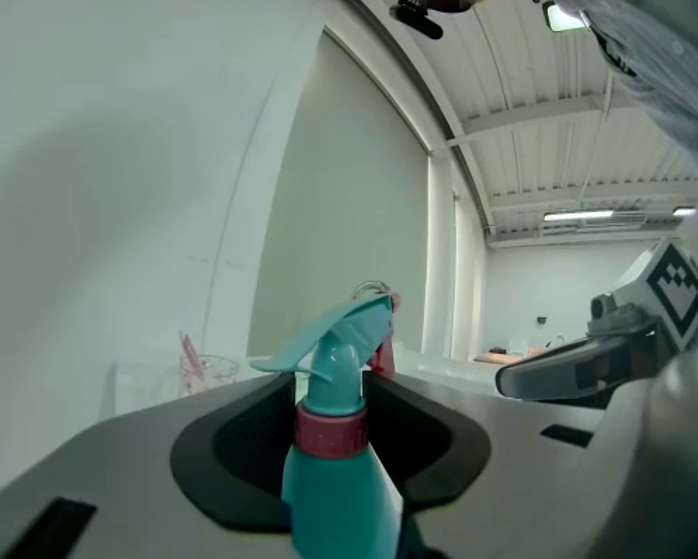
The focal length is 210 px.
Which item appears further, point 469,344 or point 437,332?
point 469,344

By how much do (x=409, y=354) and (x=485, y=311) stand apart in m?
4.28

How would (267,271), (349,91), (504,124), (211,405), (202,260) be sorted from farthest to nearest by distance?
(504,124), (349,91), (267,271), (202,260), (211,405)

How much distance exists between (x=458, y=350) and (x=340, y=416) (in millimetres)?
2960

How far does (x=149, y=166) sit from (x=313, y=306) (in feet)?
2.11

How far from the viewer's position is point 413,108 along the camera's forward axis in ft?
4.73

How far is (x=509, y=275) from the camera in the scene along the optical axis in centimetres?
403.5

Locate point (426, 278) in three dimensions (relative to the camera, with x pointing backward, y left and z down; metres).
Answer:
(-1.786, -0.665, -0.002)

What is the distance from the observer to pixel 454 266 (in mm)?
1878

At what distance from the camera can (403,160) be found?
1473 mm

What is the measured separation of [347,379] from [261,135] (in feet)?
1.81

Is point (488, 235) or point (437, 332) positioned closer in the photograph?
point (437, 332)

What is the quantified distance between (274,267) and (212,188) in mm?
326

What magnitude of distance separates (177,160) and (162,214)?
110 millimetres

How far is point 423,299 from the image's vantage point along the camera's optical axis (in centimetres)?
173.8

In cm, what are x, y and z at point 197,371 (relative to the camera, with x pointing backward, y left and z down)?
(-22.8, 19.6, 12.4)

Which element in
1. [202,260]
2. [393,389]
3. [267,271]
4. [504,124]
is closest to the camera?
[393,389]

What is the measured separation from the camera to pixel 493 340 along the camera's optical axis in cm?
399.5

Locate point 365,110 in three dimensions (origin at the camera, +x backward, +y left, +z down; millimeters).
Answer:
(-1086, -123, -1040)

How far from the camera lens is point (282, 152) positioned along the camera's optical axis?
0.47 m

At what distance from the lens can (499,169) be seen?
2448 millimetres

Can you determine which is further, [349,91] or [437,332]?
[437,332]

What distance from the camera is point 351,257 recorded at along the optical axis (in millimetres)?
958
